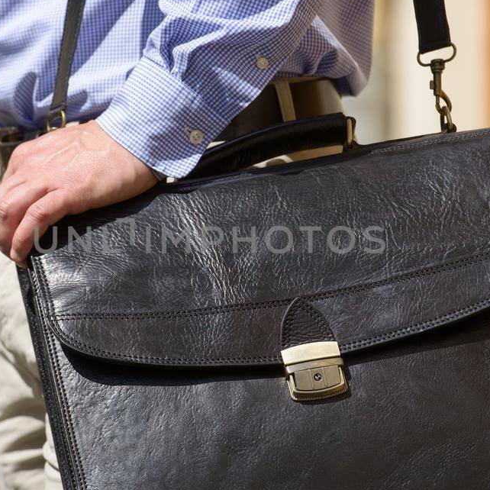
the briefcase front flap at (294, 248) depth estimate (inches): 63
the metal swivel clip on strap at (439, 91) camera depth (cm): 169
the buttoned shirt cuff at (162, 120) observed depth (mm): 1592
